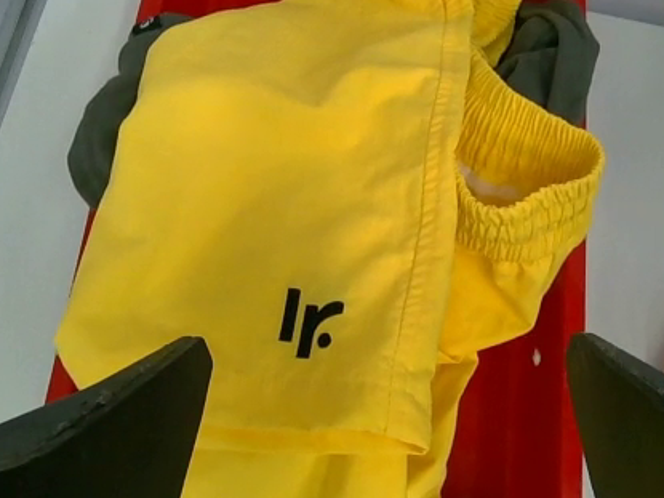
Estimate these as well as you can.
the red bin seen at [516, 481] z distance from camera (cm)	38
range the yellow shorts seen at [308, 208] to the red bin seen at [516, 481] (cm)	22
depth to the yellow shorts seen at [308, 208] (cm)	31
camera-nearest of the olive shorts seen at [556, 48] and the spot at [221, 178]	spot at [221, 178]
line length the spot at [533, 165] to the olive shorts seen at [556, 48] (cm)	11
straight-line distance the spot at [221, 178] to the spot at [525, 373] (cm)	23
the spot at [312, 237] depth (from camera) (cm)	30
